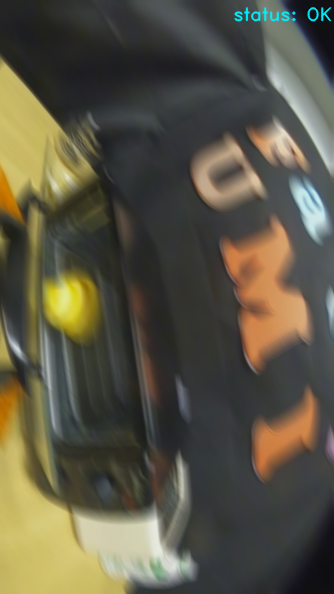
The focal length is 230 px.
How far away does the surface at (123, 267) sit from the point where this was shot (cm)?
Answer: 21.9
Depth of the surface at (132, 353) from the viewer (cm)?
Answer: 19.5
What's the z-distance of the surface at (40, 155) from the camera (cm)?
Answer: 39.9
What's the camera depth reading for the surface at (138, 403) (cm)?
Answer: 18.2
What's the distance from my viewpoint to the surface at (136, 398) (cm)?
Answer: 18.3
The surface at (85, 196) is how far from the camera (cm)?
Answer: 26.1
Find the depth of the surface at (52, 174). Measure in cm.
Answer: 43.4
